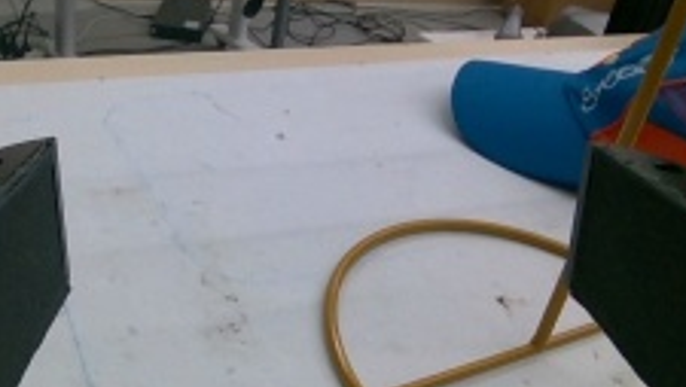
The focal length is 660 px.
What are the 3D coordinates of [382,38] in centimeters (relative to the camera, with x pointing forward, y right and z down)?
(267.2, 15.2, -62.7)

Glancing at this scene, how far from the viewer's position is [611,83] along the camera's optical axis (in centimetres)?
38.6

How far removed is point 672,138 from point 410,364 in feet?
0.696

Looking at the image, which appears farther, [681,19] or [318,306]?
[318,306]

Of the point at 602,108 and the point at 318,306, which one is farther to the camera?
the point at 602,108

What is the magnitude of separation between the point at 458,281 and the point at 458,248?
0.026 m

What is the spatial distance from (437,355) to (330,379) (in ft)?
0.148

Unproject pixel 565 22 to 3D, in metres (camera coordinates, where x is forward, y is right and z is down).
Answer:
(2.921, 0.935, -0.733)

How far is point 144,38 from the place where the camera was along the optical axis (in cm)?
223.7

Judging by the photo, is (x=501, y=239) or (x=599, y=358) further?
(x=501, y=239)

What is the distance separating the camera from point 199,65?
0.465 metres

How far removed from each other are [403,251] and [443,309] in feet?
0.124

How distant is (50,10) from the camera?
90.10 inches

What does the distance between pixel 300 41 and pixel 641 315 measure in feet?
8.076

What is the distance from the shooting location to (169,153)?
13.53 inches

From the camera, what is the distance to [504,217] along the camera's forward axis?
1.167ft

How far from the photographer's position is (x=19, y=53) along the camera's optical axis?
186.2 centimetres

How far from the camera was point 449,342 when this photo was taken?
0.878 ft

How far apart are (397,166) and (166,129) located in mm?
133

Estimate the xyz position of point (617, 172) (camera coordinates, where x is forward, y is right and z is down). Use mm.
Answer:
(98, 38, -3)

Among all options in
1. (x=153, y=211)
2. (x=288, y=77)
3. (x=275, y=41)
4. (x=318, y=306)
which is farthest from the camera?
(x=275, y=41)

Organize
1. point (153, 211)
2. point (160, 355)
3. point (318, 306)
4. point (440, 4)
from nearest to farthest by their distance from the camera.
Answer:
point (160, 355) < point (318, 306) < point (153, 211) < point (440, 4)

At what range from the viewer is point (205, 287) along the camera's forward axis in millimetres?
264
